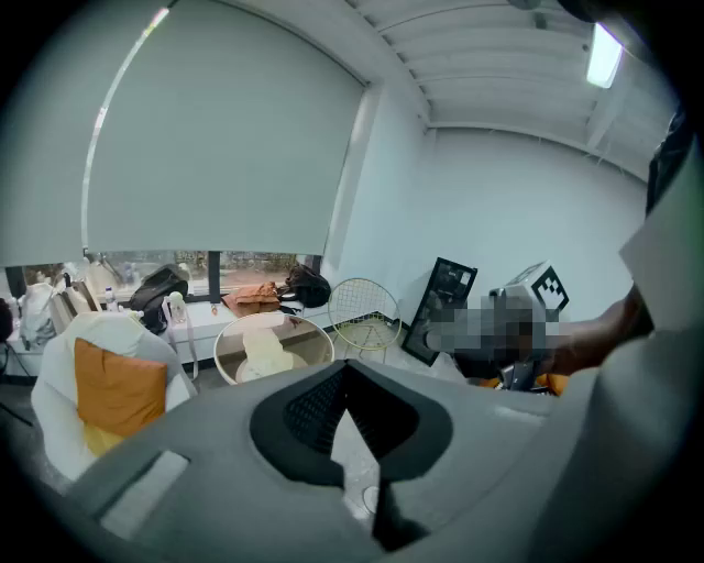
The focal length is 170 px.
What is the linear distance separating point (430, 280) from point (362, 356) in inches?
38.54

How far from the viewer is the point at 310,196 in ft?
4.072

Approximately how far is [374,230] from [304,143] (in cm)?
99.7

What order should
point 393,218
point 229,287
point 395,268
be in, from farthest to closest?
point 395,268 > point 393,218 > point 229,287

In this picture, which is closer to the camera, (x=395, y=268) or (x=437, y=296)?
(x=437, y=296)

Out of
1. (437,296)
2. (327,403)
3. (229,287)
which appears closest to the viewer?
(327,403)

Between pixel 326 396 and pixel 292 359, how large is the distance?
75.3 centimetres

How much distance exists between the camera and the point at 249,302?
104.5 centimetres

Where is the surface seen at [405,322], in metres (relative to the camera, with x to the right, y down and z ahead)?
(0.768, 0.602, 2.159)

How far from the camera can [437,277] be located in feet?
4.844

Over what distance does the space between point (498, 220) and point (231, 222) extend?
2437 mm

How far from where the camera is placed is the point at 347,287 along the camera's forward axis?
1.606 metres

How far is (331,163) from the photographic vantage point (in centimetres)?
124.8

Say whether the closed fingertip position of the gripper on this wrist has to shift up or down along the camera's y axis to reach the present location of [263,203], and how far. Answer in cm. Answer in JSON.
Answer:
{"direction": "up", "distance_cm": 56.7}

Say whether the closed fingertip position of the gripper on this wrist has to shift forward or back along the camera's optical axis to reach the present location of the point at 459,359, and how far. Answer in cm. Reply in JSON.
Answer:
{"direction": "forward", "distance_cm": 8.1}

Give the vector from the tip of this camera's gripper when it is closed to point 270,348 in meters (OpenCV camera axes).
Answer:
(-0.376, 0.271, 0.591)

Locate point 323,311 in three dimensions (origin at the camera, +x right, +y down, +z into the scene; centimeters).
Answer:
(-23.0, 30.5, 150.0)

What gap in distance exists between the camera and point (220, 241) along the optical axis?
0.897m

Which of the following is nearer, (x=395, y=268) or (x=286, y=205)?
(x=286, y=205)

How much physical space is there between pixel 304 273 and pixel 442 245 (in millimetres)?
1611

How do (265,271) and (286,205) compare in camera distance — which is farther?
(265,271)

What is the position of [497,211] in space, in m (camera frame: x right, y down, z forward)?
(1.622, -0.733, 1.381)

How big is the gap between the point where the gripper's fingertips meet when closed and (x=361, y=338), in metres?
1.686

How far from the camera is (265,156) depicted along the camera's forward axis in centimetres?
89.1

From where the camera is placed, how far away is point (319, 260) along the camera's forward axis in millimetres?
1627

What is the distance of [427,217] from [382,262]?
0.832 metres

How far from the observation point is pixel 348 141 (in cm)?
126.1
